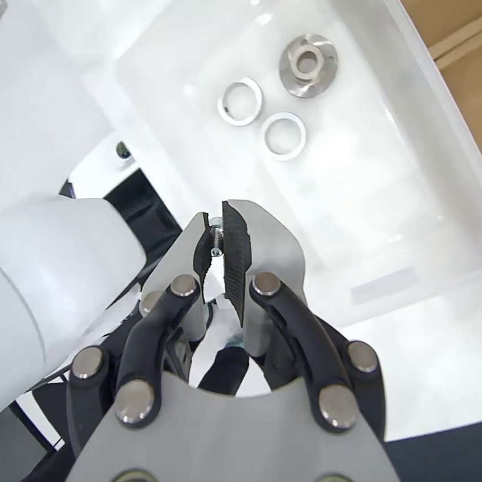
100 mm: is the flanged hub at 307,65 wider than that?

Nope

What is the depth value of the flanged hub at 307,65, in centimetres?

24.8

